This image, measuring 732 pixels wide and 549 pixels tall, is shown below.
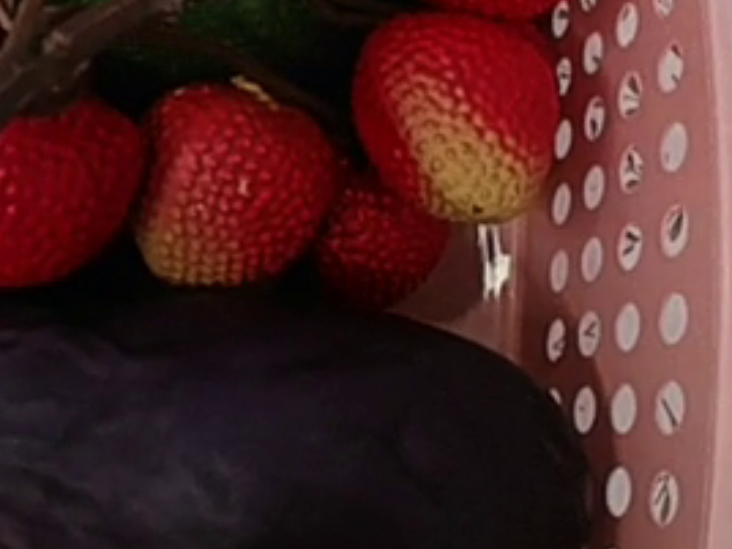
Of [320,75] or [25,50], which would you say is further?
[320,75]

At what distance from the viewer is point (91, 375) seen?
13.5cm

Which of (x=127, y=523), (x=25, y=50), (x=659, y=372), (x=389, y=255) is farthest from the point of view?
(x=389, y=255)

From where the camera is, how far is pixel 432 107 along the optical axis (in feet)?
0.493

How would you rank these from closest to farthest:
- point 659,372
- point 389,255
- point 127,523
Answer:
point 127,523 < point 659,372 < point 389,255

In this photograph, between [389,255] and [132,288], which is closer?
[132,288]

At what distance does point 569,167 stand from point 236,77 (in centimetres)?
8.0

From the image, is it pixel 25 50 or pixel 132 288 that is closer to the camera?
pixel 25 50

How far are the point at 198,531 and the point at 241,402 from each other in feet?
0.066

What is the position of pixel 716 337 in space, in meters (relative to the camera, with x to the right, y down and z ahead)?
(0.055, 0.009, 0.140)

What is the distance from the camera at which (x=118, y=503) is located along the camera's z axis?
0.431 ft

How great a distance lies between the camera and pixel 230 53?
15.3cm

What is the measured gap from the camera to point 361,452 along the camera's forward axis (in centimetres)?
13.5

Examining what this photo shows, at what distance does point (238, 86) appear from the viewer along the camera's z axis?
0.154 meters

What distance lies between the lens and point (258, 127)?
0.485 feet

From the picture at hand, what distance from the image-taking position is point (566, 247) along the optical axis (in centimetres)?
19.8

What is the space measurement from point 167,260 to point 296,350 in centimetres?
3.0

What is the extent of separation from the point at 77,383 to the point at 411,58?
75 mm

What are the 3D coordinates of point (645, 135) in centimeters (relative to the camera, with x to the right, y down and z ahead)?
(5.2, -2.7, 16.7)

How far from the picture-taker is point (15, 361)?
0.137 metres

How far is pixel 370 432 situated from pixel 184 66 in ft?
0.225

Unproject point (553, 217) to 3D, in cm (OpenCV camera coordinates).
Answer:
(4.2, -1.3, 20.6)
